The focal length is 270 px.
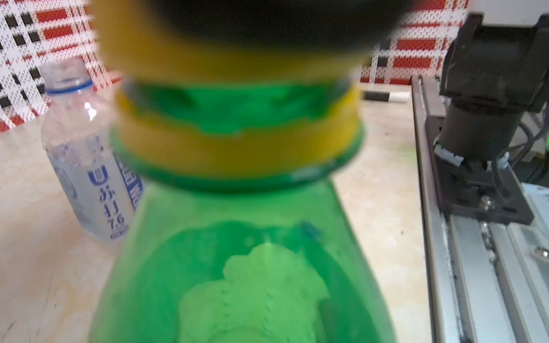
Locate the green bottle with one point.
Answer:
(232,297)

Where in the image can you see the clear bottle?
(89,172)

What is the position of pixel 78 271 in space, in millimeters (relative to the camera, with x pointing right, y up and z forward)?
(-180, -85, 232)

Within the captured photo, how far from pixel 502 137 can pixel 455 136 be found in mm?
38

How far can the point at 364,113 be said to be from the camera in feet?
1.556

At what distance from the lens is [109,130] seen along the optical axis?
19.7 cm

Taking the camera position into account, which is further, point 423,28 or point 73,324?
point 423,28

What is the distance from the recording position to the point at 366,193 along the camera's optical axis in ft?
1.037

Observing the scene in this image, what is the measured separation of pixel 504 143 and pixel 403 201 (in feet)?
0.353

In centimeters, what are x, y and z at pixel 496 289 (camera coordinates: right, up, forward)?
(16.9, -8.5, 23.3)

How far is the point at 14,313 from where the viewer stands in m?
0.202

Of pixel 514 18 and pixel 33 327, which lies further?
pixel 514 18

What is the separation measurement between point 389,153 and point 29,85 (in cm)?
73.9

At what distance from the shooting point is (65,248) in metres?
0.253

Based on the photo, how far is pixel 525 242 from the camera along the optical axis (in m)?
0.264

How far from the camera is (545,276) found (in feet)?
0.782

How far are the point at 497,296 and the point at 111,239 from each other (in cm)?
31.1

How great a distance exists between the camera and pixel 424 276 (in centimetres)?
23.7

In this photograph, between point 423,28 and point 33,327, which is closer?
point 33,327
